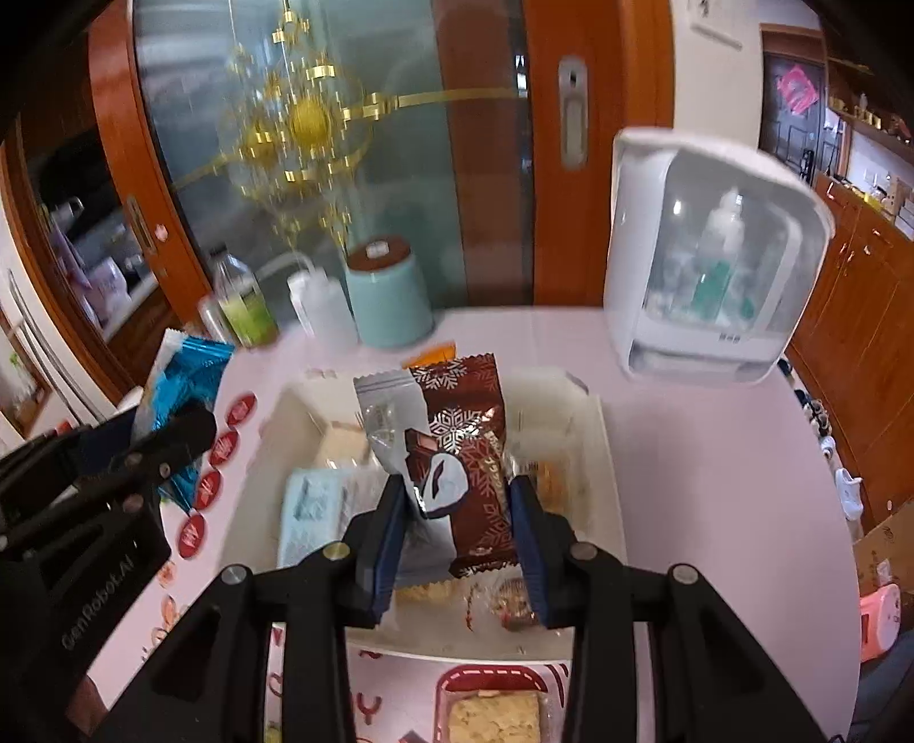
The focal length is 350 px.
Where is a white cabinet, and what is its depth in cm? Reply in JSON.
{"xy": [709, 252], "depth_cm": 27.8}
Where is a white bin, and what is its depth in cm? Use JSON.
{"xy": [606, 458], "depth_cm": 25.4}
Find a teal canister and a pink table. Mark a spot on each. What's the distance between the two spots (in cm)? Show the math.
Teal canister: at (389, 298), depth ≈ 42.9 cm
Pink table: at (714, 458), depth ≈ 32.1 cm
Difference in the image plane ≈ 43.4 cm
Depth difference = 42.9 - 32.1 = 10.8 cm
Straight-line distance = sqrt(difference in the image plane^2 + depth difference^2) = sqrt(43.4^2 + 10.8^2) = 44.7 cm
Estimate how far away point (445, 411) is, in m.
0.123
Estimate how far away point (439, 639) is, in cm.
23.8
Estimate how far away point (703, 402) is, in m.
0.374
